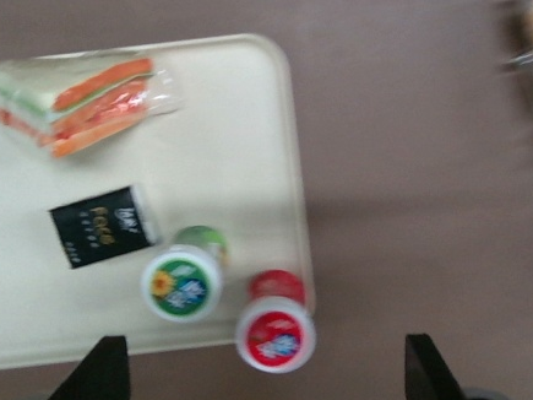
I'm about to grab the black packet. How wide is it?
About 6.8 cm.
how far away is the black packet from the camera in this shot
About 38.6 cm.
